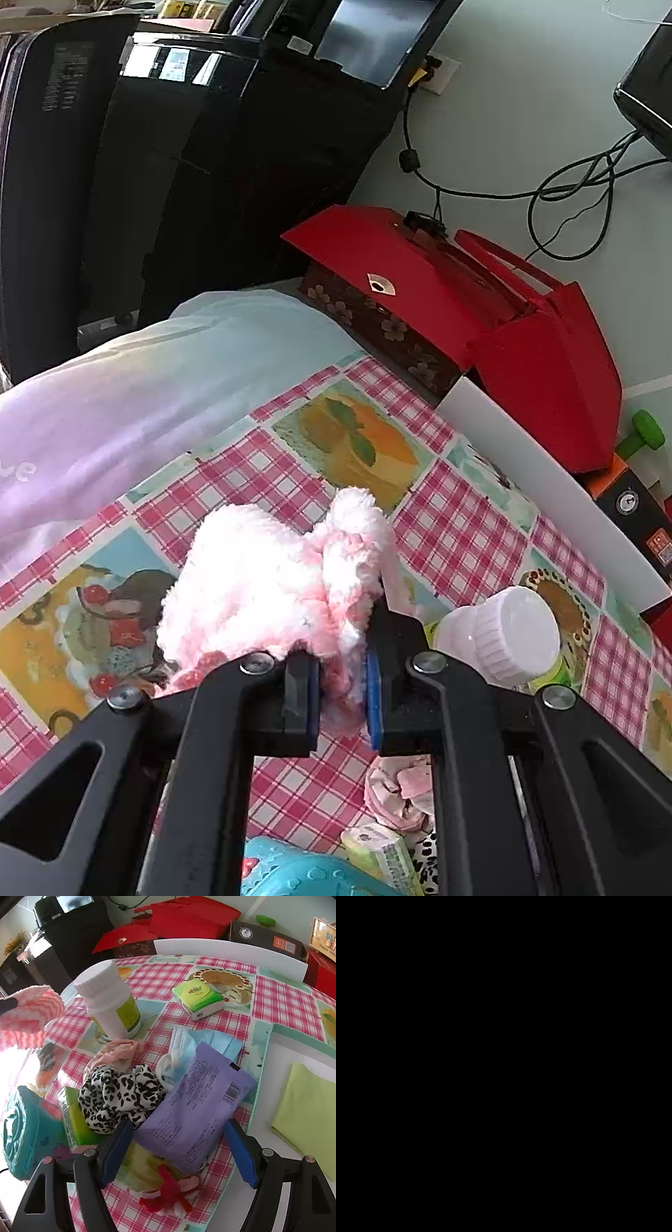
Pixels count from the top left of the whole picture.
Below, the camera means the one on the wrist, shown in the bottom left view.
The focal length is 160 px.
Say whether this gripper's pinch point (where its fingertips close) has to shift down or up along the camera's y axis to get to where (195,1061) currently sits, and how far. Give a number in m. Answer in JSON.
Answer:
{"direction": "up", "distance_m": 0.050}

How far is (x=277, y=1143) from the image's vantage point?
10.4 centimetres

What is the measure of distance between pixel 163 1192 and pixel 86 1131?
0.080 meters

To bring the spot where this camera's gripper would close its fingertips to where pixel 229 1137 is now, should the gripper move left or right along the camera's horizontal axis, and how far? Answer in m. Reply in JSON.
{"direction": "right", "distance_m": 0.032}

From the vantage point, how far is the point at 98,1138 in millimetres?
120

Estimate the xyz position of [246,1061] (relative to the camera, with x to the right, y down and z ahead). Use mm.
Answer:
(83, -4, 154)

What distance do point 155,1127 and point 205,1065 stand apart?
0.202 feet

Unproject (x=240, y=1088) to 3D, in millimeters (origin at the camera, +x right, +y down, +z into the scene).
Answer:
(61, 20, 122)

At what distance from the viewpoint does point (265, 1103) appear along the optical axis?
0.410 feet

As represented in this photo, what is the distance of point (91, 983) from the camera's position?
4.96 inches

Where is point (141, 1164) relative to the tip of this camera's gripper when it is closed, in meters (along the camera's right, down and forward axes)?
(-0.035, 0.045, 0.000)

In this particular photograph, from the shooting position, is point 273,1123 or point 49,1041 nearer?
point 273,1123

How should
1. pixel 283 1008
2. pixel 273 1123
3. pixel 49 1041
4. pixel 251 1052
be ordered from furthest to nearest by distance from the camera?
1. pixel 49 1041
2. pixel 283 1008
3. pixel 251 1052
4. pixel 273 1123

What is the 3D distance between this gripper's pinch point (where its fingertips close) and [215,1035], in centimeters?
9.3

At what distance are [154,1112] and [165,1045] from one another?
0.314 feet

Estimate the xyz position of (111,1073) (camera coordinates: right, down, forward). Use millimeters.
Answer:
(-44, 7, 118)

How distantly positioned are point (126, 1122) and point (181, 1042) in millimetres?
93

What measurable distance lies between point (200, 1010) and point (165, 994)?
8.5 centimetres

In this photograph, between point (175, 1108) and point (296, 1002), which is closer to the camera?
point (175, 1108)

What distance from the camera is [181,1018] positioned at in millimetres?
206

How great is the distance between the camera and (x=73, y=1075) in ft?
0.647

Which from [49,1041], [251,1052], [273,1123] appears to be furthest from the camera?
[49,1041]

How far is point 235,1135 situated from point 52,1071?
26.6 cm

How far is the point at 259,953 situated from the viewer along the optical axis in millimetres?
251

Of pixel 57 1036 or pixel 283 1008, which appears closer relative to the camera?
pixel 283 1008

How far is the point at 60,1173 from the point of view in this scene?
53mm

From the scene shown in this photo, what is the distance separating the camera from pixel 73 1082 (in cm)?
19.1
